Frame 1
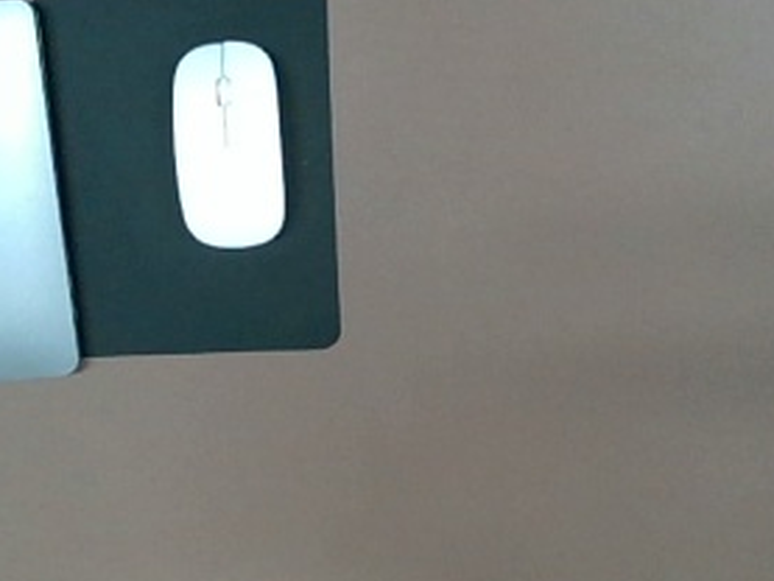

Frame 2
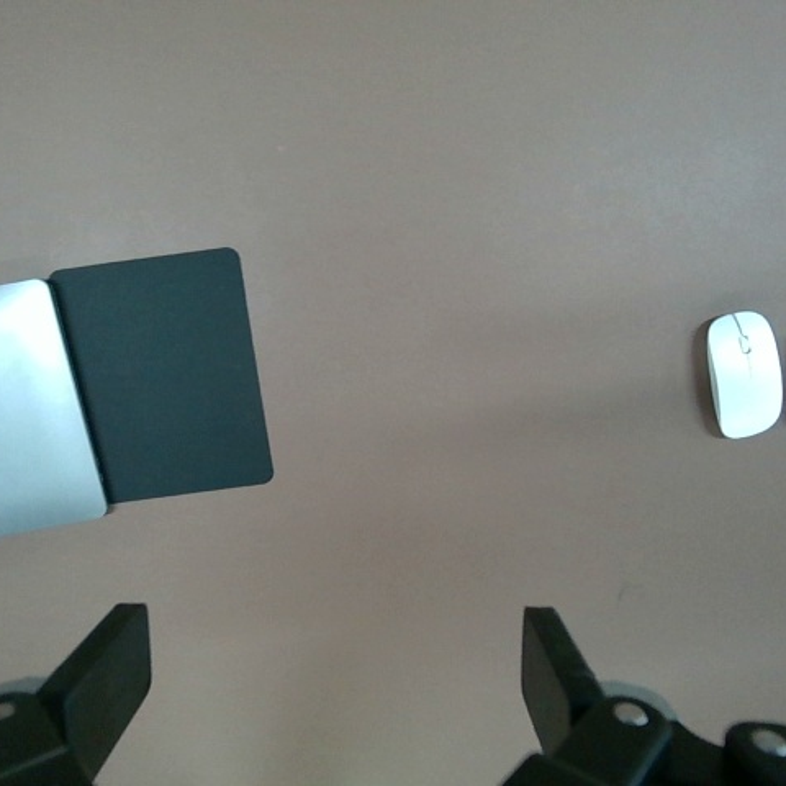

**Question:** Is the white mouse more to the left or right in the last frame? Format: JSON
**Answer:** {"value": "right"}

